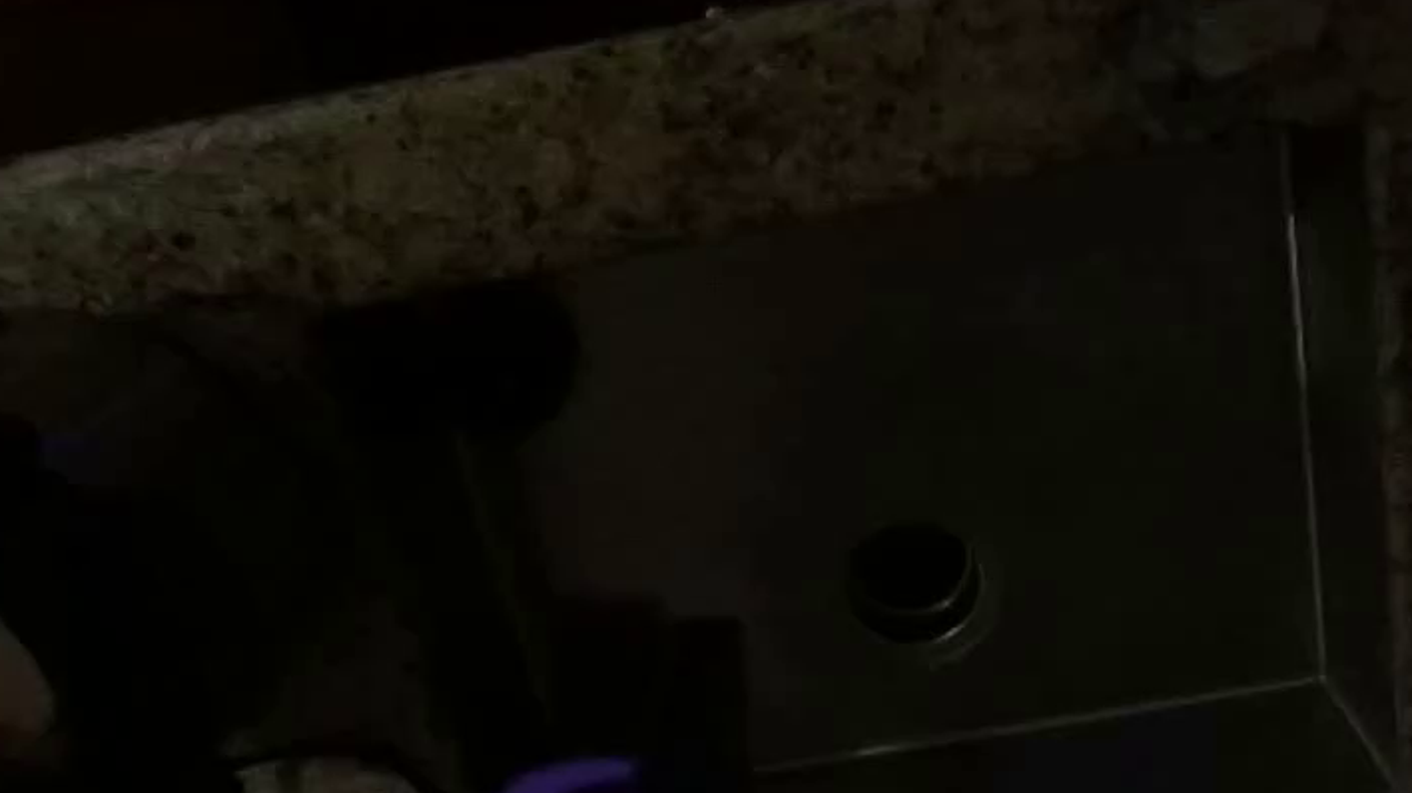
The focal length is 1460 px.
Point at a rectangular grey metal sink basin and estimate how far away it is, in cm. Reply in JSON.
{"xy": [958, 439], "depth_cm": 89.6}
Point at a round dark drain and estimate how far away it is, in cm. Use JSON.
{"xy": [914, 568], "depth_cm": 95.2}
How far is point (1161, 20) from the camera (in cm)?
65.7
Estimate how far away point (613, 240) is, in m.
0.694
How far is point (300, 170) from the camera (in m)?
0.679
